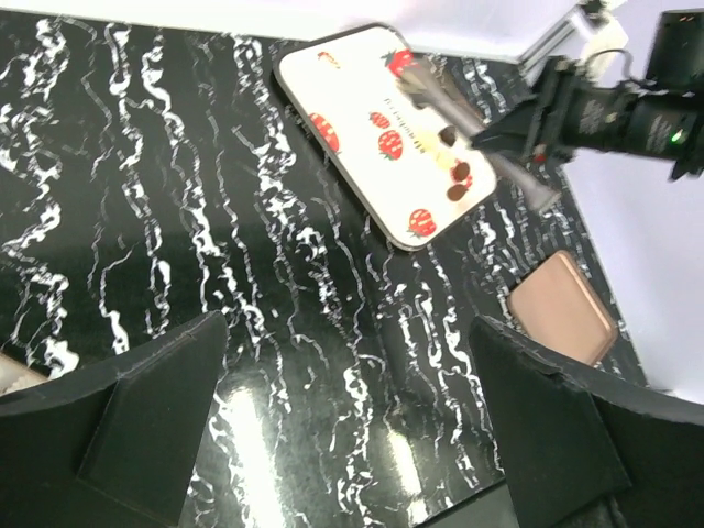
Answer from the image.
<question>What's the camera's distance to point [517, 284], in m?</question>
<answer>about 0.705 m</answer>
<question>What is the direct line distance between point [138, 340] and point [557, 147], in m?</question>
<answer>about 0.471 m</answer>
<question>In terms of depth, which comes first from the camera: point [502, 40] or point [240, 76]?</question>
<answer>point [240, 76]</answer>
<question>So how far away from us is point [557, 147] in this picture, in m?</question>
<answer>about 0.420 m</answer>
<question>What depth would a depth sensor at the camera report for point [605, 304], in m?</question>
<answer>about 0.789 m</answer>
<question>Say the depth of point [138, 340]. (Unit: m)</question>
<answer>about 0.449 m</answer>
